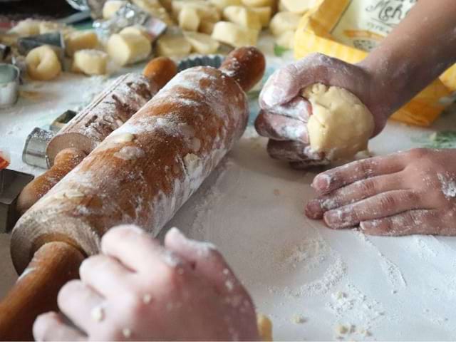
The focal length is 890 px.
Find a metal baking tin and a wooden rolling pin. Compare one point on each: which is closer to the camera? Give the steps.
Metal baking tin: at (201, 61), depth ~ 94.3 cm
Wooden rolling pin: at (96, 125), depth ~ 74.5 cm
Compare the depths: 74.5 < 94.3
Answer: wooden rolling pin
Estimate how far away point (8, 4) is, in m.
1.082
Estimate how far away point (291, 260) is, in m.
0.695
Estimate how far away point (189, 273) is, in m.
0.529
